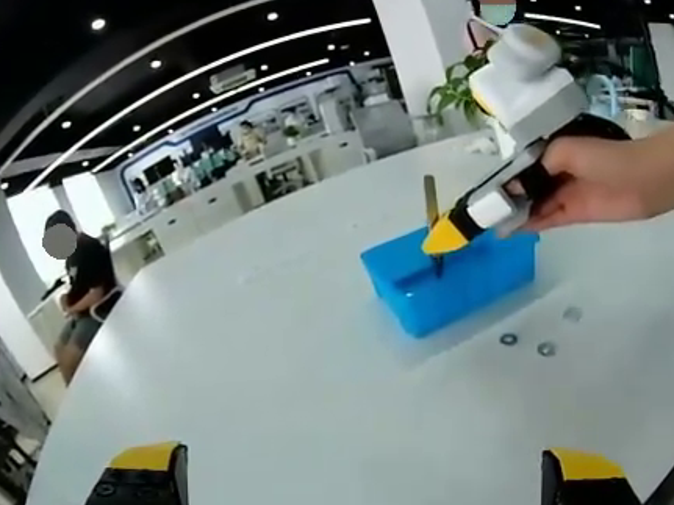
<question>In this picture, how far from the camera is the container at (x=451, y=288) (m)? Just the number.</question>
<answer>0.29</answer>
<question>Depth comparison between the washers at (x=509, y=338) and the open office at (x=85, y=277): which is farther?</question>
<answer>open office</answer>
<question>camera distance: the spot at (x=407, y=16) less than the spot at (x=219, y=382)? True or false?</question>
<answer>false</answer>
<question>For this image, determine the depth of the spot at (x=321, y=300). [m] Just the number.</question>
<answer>0.42</answer>
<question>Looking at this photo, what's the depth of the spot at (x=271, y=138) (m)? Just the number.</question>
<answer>4.57</answer>
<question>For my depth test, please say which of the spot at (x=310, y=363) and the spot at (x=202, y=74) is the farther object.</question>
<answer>spot at (x=202, y=74)</answer>
